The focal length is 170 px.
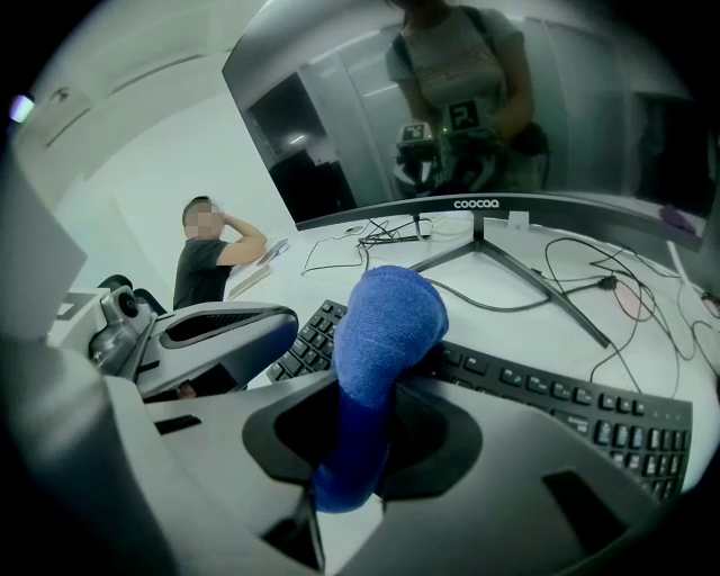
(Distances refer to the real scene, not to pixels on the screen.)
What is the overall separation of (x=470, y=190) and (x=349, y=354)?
0.583 ft

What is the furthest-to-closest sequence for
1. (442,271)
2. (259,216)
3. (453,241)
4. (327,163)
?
1. (259,216)
2. (453,241)
3. (442,271)
4. (327,163)

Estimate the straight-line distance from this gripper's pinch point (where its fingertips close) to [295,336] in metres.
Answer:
0.045

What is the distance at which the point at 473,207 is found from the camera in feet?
0.469

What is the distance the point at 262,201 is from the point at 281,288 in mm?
1787

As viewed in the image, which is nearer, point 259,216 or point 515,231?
point 515,231

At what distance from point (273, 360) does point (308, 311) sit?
19.2 cm

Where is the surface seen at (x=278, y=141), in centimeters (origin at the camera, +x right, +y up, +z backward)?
(-12.8, 22.0, -19.1)

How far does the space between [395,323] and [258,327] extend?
0.080 metres

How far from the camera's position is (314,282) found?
349mm

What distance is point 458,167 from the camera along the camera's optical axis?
0.127 metres

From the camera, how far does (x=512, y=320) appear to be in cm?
14.5

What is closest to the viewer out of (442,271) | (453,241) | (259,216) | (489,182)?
(489,182)

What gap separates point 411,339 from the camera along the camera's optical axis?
3.50 inches

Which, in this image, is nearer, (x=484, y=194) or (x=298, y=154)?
(x=484, y=194)

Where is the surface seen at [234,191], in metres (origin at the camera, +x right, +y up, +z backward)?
(-1.353, 1.007, -1.382)

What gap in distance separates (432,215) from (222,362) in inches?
19.70

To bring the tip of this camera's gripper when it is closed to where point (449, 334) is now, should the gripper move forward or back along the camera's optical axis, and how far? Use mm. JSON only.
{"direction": "forward", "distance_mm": 59}

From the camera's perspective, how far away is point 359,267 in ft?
1.102

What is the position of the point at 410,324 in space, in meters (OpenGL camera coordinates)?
(0.026, -0.021, -0.092)

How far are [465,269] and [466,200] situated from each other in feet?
0.353

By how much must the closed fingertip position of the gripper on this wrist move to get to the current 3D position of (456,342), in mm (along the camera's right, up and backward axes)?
(101, -3, -50)

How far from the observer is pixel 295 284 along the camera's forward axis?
377 millimetres

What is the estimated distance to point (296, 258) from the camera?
1.664 feet

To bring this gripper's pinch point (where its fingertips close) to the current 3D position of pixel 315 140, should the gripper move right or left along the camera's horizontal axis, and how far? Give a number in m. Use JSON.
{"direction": "left", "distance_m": 0.054}

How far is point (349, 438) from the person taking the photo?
3.02 inches
